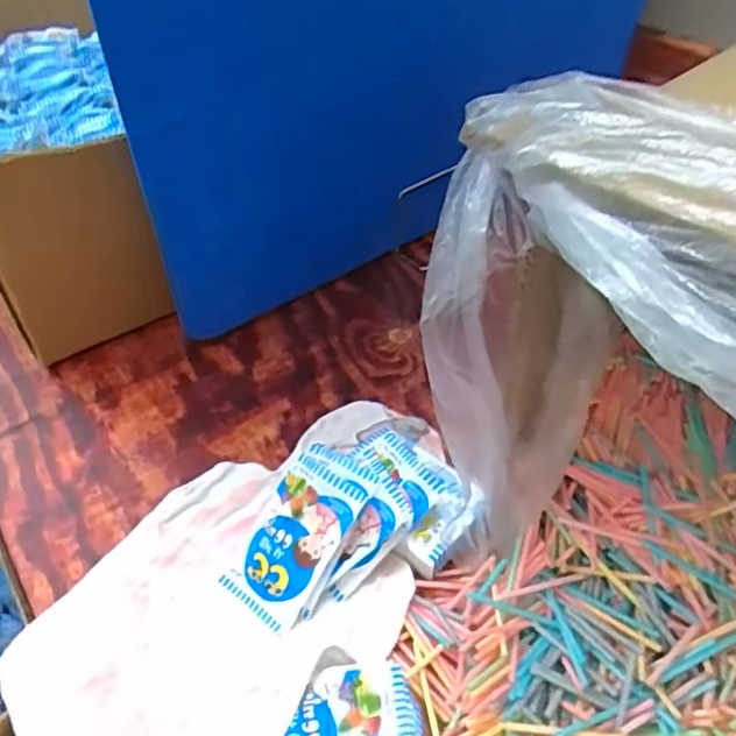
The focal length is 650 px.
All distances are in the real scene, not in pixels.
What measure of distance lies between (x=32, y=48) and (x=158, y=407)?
442 millimetres

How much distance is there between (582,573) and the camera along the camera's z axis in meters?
0.413

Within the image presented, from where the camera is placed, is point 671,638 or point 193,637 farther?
point 193,637

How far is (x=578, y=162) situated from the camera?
0.214 metres

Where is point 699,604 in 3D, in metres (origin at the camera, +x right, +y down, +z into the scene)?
(0.189, 0.135, 0.372)

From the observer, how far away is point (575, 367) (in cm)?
34.8

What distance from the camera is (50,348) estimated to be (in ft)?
2.015

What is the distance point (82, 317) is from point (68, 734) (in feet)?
1.169

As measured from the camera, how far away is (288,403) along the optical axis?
1.837 ft

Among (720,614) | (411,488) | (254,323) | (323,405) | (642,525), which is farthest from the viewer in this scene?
(254,323)

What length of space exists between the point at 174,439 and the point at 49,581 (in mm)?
136

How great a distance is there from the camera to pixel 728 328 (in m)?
0.172

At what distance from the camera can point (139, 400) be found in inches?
22.23

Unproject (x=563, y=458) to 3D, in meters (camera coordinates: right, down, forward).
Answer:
(0.115, 0.053, 0.385)

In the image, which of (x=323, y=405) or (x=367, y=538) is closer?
(x=367, y=538)

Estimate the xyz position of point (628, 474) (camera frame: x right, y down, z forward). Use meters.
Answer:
(0.166, 0.068, 0.417)

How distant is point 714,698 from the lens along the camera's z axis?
346 millimetres

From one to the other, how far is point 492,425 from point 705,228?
7.55 inches

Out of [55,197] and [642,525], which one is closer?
[642,525]

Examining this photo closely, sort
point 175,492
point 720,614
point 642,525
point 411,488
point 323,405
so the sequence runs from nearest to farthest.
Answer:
1. point 720,614
2. point 642,525
3. point 411,488
4. point 175,492
5. point 323,405

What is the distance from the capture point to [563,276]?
311 millimetres

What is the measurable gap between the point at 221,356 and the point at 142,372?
0.071 metres

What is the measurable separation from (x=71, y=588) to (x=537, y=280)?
368mm
